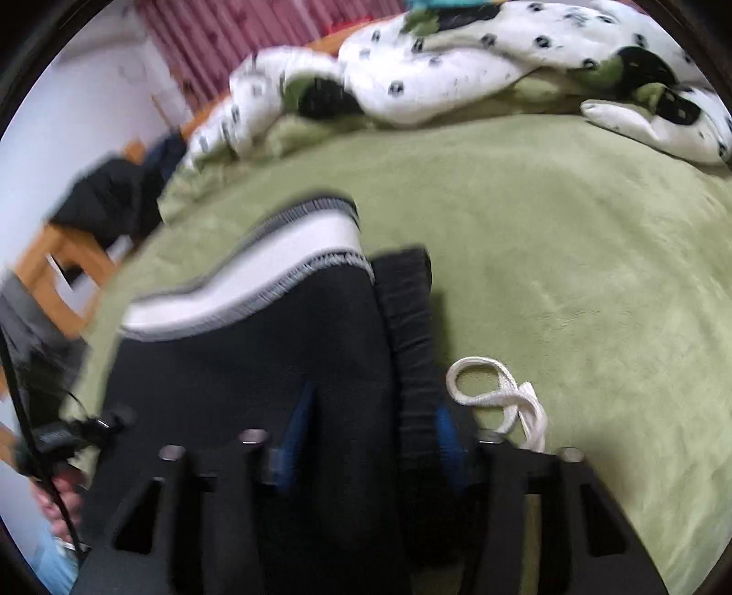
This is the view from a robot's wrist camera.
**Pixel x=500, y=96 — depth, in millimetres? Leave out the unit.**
314

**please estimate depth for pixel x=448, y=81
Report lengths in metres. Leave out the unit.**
0.310

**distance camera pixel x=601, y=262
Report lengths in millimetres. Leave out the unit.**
136

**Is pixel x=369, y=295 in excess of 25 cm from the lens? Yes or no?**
no

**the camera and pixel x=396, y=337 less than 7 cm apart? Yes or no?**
no

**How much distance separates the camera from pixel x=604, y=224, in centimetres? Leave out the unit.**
15.2

